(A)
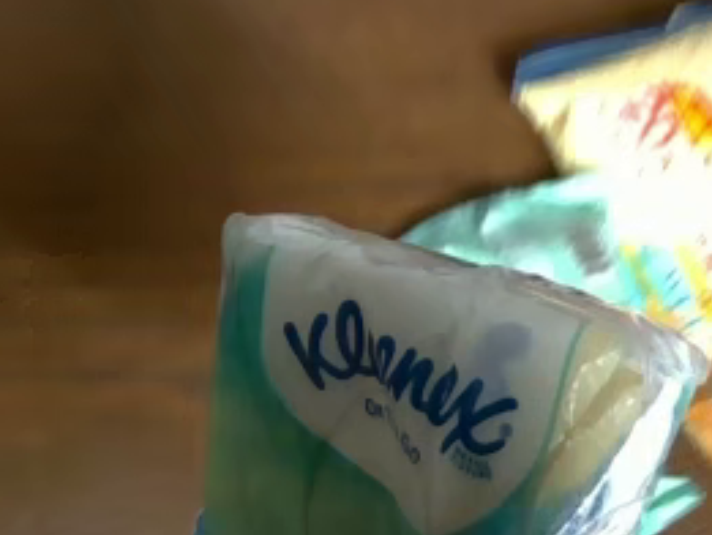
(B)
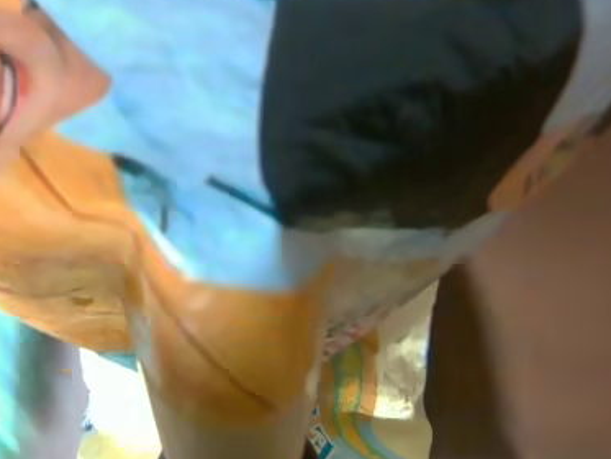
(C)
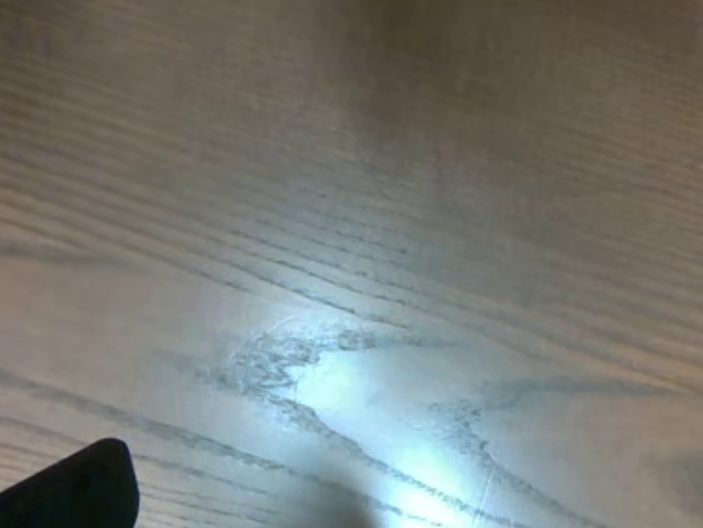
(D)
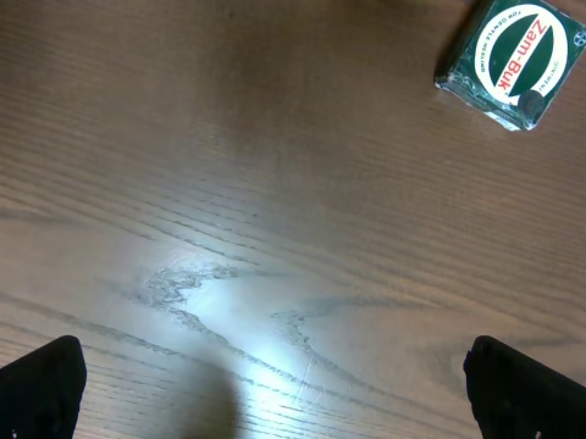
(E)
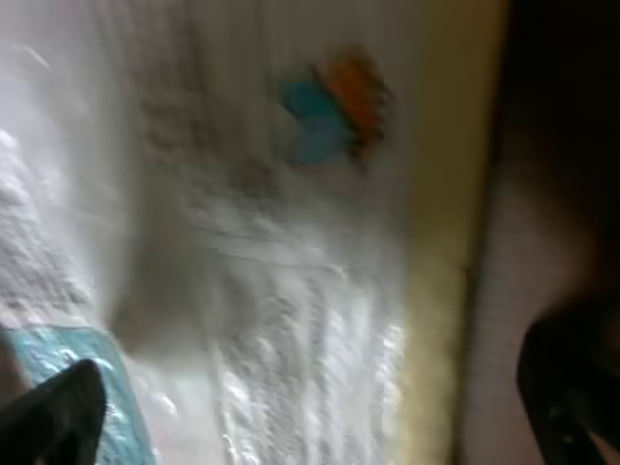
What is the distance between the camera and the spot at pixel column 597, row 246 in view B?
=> The estimated depth of the spot at pixel column 597, row 246 in view B from the camera is 15.6 cm.
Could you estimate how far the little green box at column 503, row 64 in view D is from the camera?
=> The camera is separated from the little green box at column 503, row 64 in view D by 23.2 cm.
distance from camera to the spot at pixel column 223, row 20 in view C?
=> The camera's distance to the spot at pixel column 223, row 20 in view C comes out to 24.4 cm.
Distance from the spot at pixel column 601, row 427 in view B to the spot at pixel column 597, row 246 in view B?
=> Going straight from the spot at pixel column 597, row 246 in view B to the spot at pixel column 601, row 427 in view B covers 5.5 cm.
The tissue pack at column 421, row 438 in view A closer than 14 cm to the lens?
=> yes
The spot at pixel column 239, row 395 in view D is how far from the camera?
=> Looking through the camera, the spot at pixel column 239, row 395 in view D is about 27.2 cm away.
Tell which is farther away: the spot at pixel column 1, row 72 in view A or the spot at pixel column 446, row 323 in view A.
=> Of the spot at pixel column 1, row 72 in view A and the spot at pixel column 446, row 323 in view A, the more distant from the viewpoint is the spot at pixel column 1, row 72 in view A.
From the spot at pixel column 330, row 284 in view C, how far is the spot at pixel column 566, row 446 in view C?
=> As the crow flies, the spot at pixel column 330, row 284 in view C to the spot at pixel column 566, row 446 in view C is 12.8 cm.
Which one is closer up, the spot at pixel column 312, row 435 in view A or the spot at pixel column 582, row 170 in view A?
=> Between the spot at pixel column 312, row 435 in view A and the spot at pixel column 582, row 170 in view A, the lens is nearest to the spot at pixel column 312, row 435 in view A.
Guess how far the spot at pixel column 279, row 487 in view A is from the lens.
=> From where the picture was taken, the spot at pixel column 279, row 487 in view A is about 10.6 cm away.
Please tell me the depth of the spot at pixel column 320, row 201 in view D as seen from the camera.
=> The estimated depth of the spot at pixel column 320, row 201 in view D from the camera is 25.9 cm.
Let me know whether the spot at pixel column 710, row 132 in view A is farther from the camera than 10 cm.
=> yes
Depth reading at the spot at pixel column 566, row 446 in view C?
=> Seen from the camera, the spot at pixel column 566, row 446 in view C lies at a depth of 26.9 cm.
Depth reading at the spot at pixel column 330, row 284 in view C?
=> The range from the camera to the spot at pixel column 330, row 284 in view C is 26.1 cm.
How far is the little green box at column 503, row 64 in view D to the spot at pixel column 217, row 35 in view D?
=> The little green box at column 503, row 64 in view D and the spot at pixel column 217, row 35 in view D sit about 16.7 cm from each other.
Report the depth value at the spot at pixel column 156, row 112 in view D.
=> The spot at pixel column 156, row 112 in view D lies at roughly 23.6 cm from the camera.
